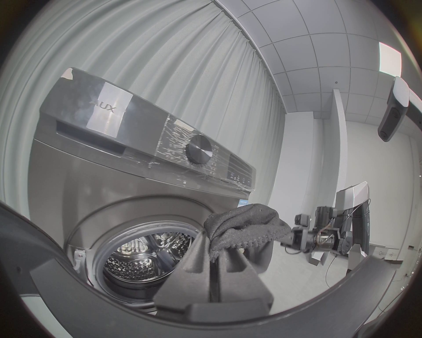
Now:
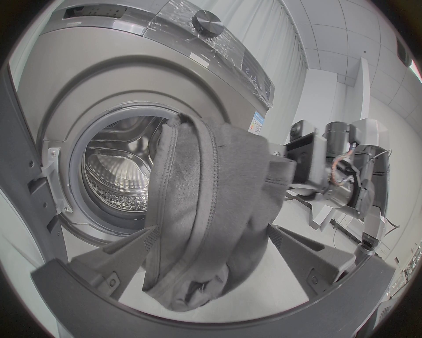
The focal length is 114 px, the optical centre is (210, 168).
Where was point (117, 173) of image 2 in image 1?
hidden
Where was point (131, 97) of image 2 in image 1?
[142, 221]
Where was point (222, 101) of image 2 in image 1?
[212, 206]
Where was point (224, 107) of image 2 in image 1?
[213, 210]
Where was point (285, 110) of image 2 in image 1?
[270, 159]
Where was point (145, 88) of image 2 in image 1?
[152, 213]
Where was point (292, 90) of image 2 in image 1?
[274, 139]
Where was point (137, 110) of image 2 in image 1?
[148, 230]
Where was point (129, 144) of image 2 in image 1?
hidden
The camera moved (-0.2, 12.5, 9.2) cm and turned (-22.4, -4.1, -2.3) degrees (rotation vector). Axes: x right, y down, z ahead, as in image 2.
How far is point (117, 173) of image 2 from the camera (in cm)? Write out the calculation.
Same point in image 1: hidden, so can't triangulate
Depth by eye ≈ 41.1 cm
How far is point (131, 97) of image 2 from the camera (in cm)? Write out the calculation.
Same point in image 1: (142, 221)
Lens distortion: too large to triangulate
Depth by eye ≈ 13.4 cm
